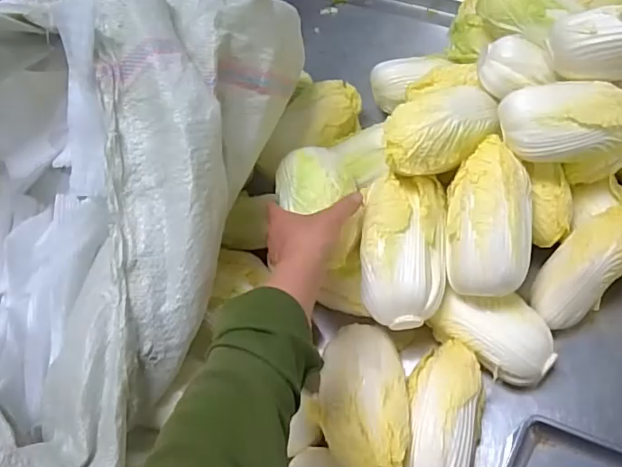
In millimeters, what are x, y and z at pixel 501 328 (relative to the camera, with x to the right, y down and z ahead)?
(215, 107, 595)

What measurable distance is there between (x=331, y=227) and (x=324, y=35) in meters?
0.555

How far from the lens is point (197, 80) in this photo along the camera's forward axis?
21.31 inches

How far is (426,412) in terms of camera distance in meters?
0.564

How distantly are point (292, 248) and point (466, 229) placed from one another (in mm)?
196

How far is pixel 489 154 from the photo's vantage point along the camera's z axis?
59.9cm

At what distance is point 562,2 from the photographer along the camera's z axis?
627 millimetres

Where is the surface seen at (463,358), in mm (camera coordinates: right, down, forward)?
(171, 141, 597)

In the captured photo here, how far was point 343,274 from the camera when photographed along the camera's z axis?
2.141 feet

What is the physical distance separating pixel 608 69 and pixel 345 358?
450 millimetres

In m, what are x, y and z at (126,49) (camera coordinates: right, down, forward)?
(-0.202, -0.196, 0.546)

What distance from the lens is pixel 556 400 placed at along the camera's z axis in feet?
2.012

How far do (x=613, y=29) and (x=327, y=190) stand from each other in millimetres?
372

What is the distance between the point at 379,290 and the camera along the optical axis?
1.937 feet

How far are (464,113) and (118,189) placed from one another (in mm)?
384

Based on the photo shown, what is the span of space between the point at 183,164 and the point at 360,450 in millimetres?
333

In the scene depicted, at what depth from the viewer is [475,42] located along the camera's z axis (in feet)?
2.411

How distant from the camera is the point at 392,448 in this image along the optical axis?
1.748 ft
